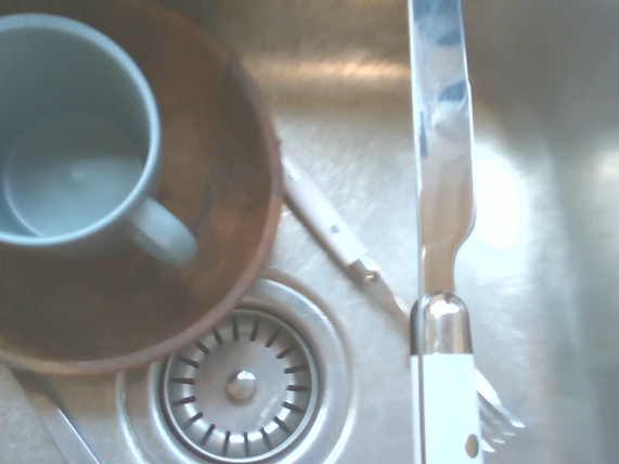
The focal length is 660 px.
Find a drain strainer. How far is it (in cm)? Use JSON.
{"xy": [240, 396], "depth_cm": 34.3}
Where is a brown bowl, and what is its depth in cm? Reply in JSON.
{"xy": [116, 311], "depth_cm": 31.5}
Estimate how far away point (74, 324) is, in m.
0.31
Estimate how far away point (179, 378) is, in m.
0.34
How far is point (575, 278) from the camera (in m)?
0.34
